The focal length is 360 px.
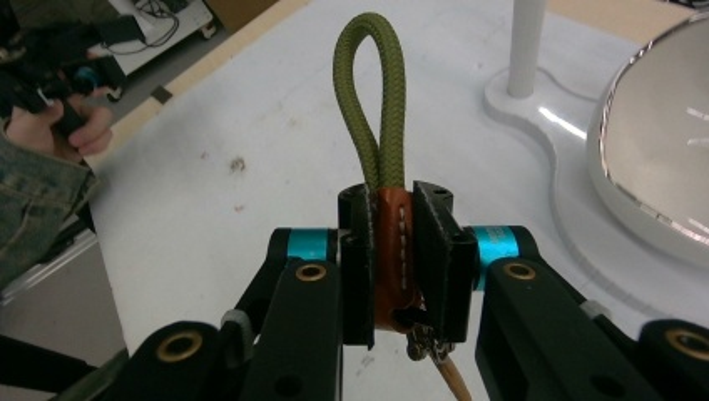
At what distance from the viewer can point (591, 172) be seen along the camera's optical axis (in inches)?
8.28

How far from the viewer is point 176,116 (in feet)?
1.511

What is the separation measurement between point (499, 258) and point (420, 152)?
0.249m

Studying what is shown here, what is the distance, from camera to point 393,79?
0.369ft

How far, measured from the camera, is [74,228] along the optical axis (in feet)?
4.369

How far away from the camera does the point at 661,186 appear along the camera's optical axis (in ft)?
0.772

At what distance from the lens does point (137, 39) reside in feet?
1.215

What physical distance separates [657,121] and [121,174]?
1.694 ft

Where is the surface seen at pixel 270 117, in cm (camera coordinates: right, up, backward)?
(-9.3, 9.2, -40.4)

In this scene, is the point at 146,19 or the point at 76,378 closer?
the point at 76,378

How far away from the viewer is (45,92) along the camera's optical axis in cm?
28.2

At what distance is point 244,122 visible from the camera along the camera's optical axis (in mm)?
413

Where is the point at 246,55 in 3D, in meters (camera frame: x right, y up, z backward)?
(-0.142, 0.191, -0.481)

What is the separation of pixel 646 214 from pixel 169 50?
2.161 metres

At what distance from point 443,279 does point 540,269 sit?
2.0 centimetres

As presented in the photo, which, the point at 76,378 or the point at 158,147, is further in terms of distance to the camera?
the point at 76,378

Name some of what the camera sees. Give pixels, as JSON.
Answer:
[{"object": "keychain strap", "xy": [380, 126]}]
